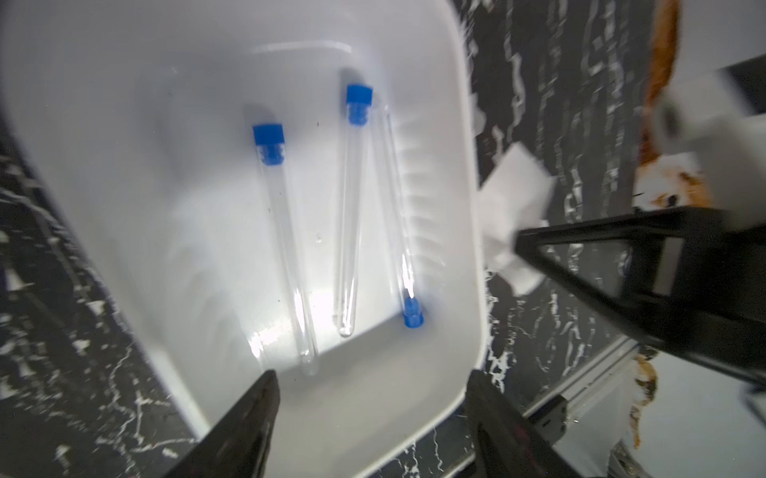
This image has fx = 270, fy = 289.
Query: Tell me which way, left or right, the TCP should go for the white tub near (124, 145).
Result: Left.
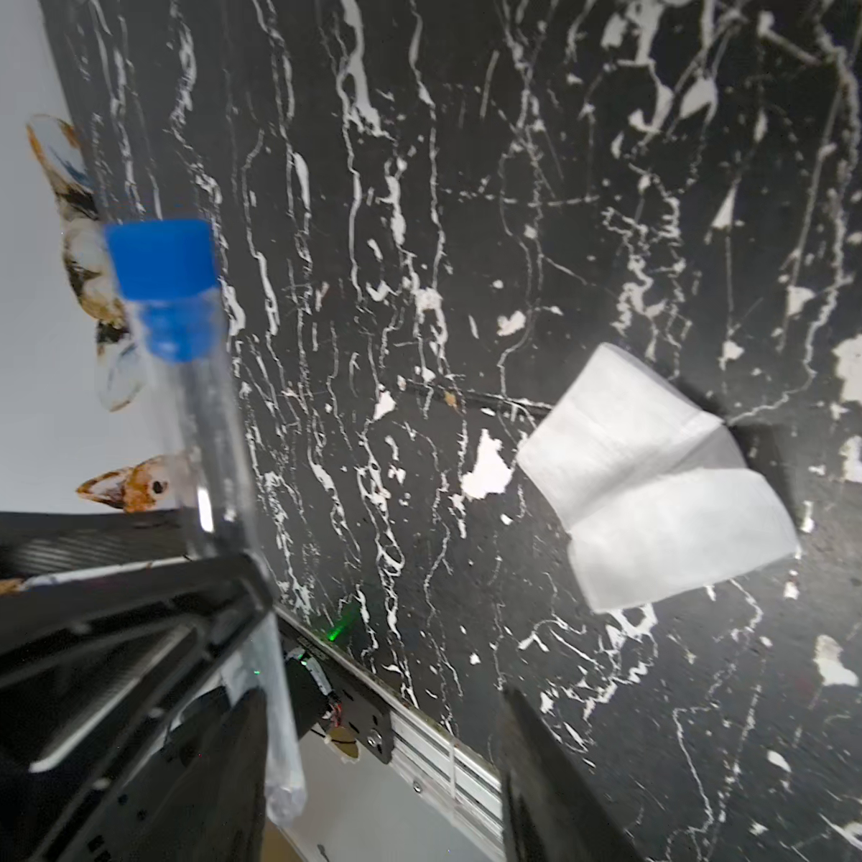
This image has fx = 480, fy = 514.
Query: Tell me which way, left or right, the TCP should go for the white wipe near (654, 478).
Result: Right.
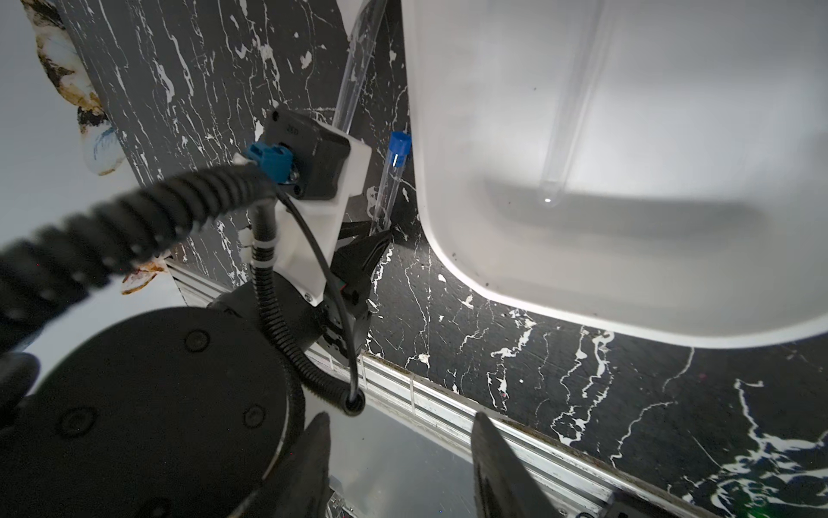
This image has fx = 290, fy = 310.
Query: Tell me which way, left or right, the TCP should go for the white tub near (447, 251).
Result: Right.
